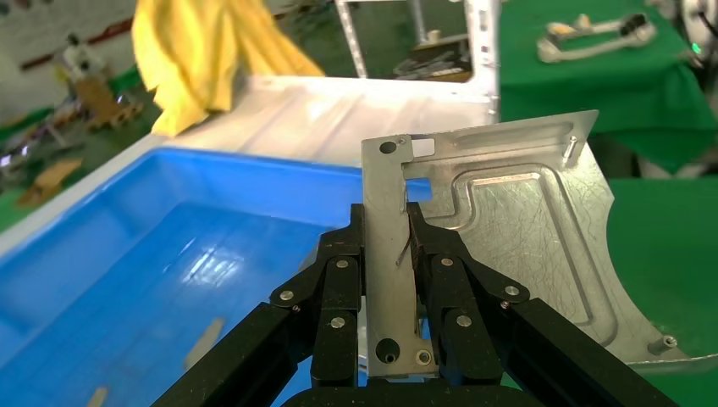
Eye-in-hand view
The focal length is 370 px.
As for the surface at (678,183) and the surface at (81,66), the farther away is the surface at (81,66).
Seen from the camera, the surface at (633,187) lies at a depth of 26.6 in.
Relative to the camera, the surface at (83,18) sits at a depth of 140.0 in.
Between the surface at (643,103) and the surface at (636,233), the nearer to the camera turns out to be the surface at (636,233).
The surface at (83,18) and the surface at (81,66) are 23.1 in apart.
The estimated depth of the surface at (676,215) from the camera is 23.8 in.
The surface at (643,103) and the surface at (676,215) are 17.3 in apart.
